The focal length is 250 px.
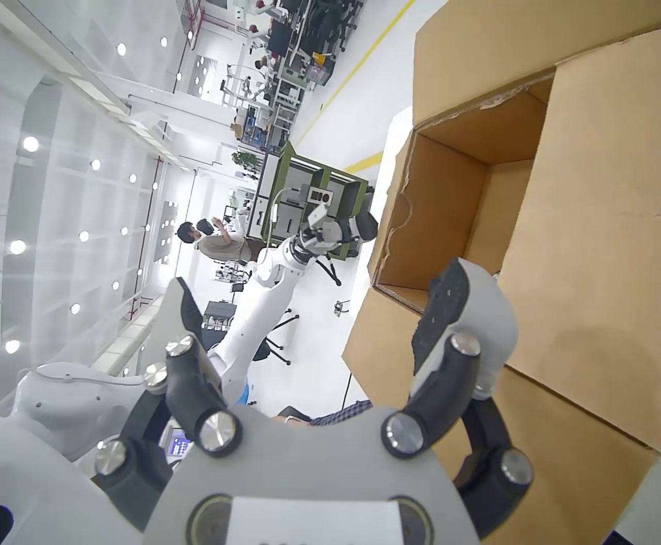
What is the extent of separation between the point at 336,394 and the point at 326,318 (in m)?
0.685

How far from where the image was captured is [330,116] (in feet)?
11.586

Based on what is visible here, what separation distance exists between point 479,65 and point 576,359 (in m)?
0.272

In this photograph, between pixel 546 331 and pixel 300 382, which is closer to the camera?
pixel 546 331

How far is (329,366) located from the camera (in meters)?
2.047

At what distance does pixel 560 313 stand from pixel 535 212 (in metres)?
0.073

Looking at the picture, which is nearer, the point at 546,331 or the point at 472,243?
the point at 546,331

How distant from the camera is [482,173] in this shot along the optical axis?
38.1 centimetres

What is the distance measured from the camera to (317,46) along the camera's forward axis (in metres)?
3.748

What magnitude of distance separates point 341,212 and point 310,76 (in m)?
3.469

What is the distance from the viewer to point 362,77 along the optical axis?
8.824ft

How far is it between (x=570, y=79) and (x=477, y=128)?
0.132m

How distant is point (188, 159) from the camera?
595.4 centimetres

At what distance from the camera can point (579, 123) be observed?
0.148 metres

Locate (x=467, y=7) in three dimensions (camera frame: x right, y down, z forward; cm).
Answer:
(15.4, -26.7, 23.0)

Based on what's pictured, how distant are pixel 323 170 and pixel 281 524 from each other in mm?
1840

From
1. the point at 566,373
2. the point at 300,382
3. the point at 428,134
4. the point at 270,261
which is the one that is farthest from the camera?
the point at 300,382

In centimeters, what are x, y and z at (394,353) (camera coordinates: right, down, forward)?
(8.5, 10.4, 28.3)

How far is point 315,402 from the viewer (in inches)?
82.35

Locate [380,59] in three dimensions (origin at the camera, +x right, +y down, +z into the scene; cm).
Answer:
(60.1, -201.6, 233.7)

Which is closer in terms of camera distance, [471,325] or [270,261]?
[471,325]

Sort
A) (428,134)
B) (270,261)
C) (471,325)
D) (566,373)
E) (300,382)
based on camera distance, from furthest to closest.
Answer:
(300,382) > (270,261) > (428,134) > (566,373) > (471,325)

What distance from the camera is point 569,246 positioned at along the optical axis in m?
0.147
